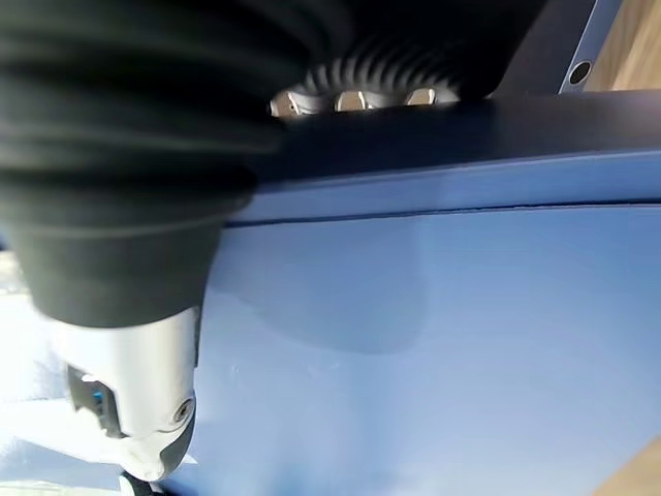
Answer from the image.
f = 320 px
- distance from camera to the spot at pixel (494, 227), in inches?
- 3.6 inches
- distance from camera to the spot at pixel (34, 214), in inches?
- 2.6 inches
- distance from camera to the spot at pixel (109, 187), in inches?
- 2.5 inches
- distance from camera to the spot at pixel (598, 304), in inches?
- 4.1 inches
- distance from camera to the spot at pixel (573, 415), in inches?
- 5.6 inches
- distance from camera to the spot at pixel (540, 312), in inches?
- 4.3 inches
